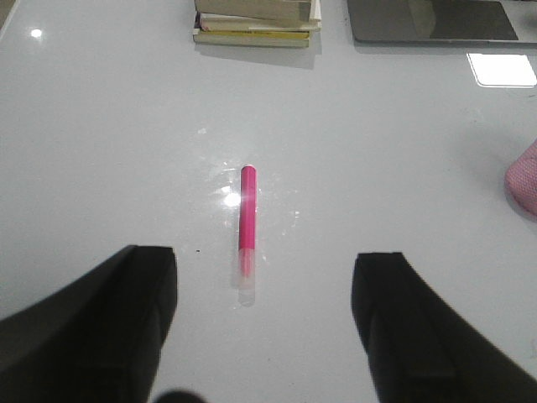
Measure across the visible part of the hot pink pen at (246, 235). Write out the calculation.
Actual span: about 12.8 cm
Edge pixels: (246, 288), (248, 165)
Apparent span = sqrt((248 - 246)^2 + (288 - 165)^2) = 123 px
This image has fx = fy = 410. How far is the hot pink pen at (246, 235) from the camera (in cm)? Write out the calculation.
Distance from the camera = focal length * actual span / apparent span = 410 * 12.8 / 123 = 42.7 cm
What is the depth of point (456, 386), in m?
0.070
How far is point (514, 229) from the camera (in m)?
0.415
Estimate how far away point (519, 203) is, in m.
0.431
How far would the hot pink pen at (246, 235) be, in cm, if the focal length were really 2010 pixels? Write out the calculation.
Distance from the camera = focal length * actual span / apparent span = 2010 * 12.8 / 123 = 209.2 cm
